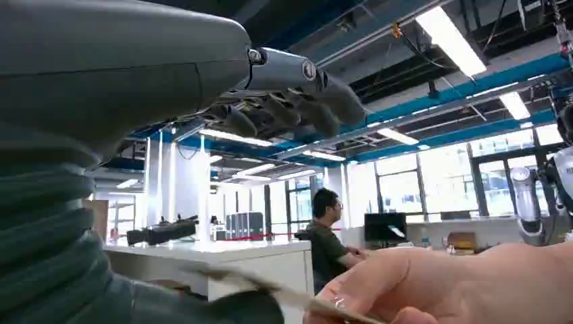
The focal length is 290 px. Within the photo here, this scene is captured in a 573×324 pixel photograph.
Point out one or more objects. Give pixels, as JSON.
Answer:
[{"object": "card", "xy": [292, 295]}]

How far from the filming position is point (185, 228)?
32.55 inches

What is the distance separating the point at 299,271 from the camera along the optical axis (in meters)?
0.527
